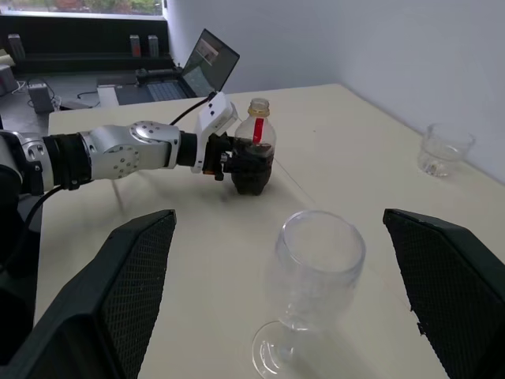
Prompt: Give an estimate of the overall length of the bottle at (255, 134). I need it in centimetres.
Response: 14.9 centimetres

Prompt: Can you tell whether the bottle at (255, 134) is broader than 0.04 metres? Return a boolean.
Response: true

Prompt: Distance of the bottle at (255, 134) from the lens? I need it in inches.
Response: 17.0 inches

